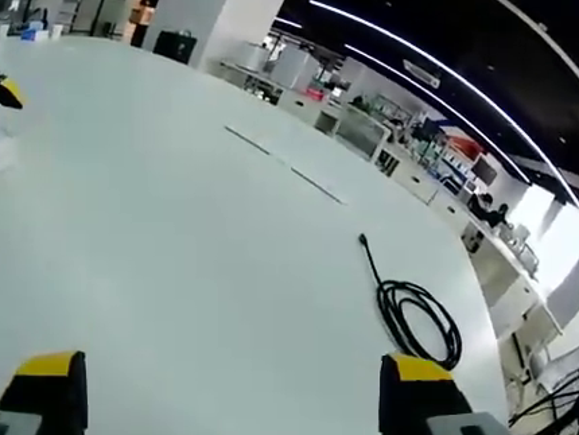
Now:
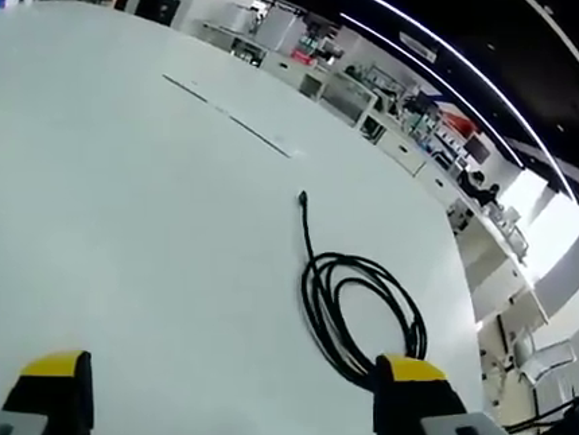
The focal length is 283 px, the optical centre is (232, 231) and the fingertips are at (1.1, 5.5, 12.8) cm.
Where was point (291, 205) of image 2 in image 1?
[354, 245]
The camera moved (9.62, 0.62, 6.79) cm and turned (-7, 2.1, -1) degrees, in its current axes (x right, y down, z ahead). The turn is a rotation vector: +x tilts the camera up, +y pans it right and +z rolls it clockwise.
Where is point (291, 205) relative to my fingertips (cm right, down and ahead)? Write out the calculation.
In image 1: (354, 245)
Lens distortion: too large to triangulate
Estimated depth ≈ 32.2 cm
Right of the camera = (x - centre x) · depth / focal length = (291 - 232) · 32.2 / 283 = 6.7 cm
Down from the camera = (y - centre y) · depth / focal length = (205 - 231) · 32.2 / 283 = -3.0 cm
From the fingertips = (right, down, depth) - fingertips = (6.7, -3.0, 32.2) - (1.1, 5.5, 12.8) = (5.6, -8.5, 19.4) cm
Between the fingers? no
